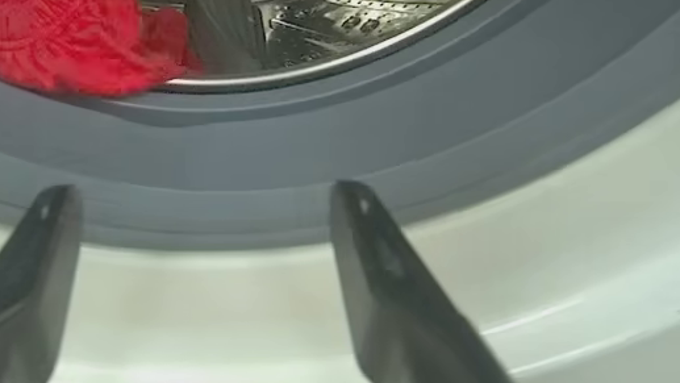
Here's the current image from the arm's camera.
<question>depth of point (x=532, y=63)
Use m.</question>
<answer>0.203 m</answer>
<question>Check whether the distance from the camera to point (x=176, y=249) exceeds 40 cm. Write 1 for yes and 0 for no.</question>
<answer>0</answer>
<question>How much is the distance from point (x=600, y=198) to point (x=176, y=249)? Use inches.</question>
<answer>4.9 in</answer>
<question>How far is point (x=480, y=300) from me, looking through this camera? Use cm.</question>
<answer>23.5 cm</answer>
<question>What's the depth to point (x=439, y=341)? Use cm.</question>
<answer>7.9 cm</answer>
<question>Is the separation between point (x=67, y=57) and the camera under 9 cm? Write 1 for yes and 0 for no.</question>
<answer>0</answer>
